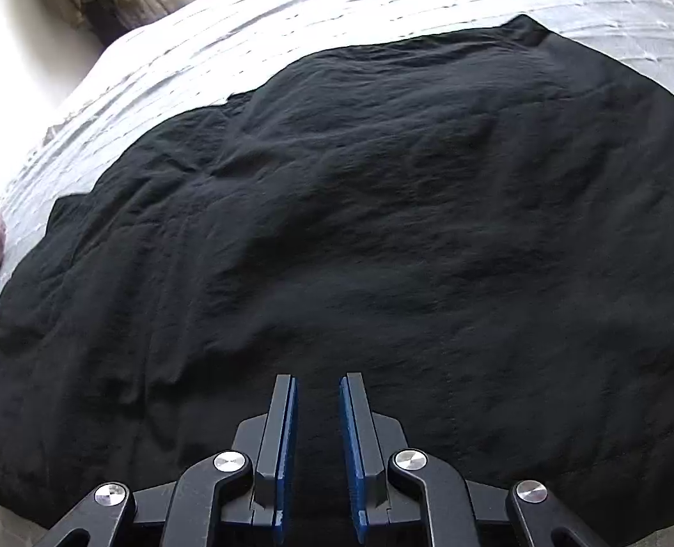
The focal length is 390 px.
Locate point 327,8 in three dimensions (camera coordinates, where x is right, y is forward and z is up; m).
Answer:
(-0.010, 0.482, 0.386)

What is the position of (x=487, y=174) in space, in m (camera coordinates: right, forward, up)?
(0.075, 0.183, 0.050)

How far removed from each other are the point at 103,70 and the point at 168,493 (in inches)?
48.92

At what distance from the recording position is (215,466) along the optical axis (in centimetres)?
7.3

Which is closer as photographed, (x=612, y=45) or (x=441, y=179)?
(x=441, y=179)

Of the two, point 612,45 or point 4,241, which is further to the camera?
point 4,241

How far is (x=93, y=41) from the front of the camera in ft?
5.197

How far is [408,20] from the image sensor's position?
0.378 meters

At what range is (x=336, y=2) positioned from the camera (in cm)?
49.0

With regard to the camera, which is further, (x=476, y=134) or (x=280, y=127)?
(x=280, y=127)

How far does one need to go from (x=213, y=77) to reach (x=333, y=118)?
33.0 centimetres

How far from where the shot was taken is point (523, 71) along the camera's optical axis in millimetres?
210

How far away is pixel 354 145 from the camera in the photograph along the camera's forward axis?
8.41 inches

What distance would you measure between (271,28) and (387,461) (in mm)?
605

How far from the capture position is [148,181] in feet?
0.931

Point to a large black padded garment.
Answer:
[415, 245]

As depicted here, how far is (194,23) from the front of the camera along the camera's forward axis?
745mm

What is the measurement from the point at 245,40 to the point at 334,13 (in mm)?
149
